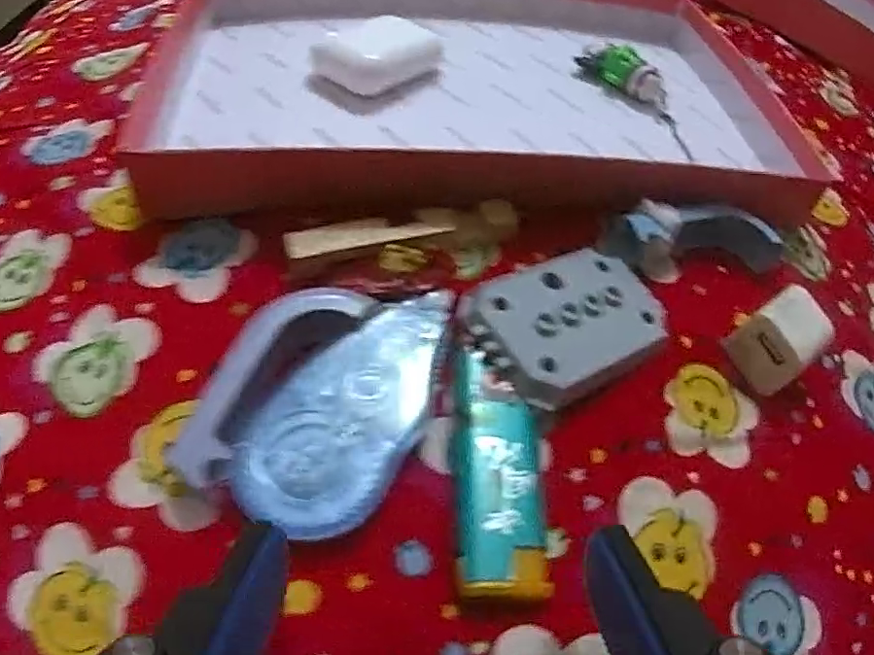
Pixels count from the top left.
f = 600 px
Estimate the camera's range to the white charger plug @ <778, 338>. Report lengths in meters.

around 0.167 meters

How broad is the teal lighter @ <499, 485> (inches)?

around 0.9 inches

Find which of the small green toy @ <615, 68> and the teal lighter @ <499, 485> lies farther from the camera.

the small green toy

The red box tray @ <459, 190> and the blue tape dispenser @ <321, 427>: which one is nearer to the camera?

the blue tape dispenser

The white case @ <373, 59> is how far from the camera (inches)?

around 8.7 inches

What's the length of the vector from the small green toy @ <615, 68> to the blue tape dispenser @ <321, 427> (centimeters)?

around 22.4 centimeters

